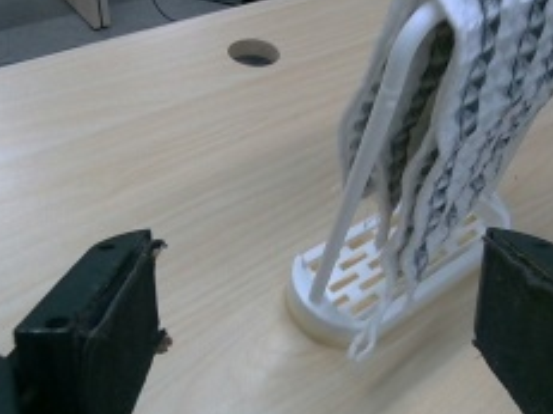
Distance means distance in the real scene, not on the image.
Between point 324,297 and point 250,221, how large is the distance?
90 mm

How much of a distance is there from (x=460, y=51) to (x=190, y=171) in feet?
0.803

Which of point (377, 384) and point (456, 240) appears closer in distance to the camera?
point (377, 384)

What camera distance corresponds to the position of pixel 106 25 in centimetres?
169.7

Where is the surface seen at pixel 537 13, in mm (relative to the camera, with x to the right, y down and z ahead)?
(96, -71, 192)

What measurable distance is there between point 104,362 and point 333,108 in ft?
1.309

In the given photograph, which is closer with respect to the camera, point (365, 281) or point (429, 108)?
point (429, 108)

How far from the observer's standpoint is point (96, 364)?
0.229ft

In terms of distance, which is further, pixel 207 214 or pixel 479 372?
pixel 207 214

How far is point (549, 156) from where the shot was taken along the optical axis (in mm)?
438

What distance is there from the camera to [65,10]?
1.756 meters

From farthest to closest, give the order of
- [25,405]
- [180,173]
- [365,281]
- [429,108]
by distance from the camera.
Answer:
[180,173] → [365,281] → [429,108] → [25,405]

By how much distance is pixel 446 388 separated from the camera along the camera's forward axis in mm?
281

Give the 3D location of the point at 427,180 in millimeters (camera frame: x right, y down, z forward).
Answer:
(61, -11, 210)

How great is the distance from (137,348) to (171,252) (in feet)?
0.794

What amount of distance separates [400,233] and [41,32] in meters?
1.717

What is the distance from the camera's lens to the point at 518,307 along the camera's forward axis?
0.084 m

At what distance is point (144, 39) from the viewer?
0.496 meters

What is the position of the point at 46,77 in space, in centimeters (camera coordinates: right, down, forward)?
(-19.2, -10.8, 43.8)

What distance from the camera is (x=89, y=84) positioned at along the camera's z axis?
437 millimetres

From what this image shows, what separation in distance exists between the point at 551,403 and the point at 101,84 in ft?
1.408

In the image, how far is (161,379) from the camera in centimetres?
26.7

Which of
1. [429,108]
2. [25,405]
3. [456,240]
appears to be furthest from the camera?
[456,240]
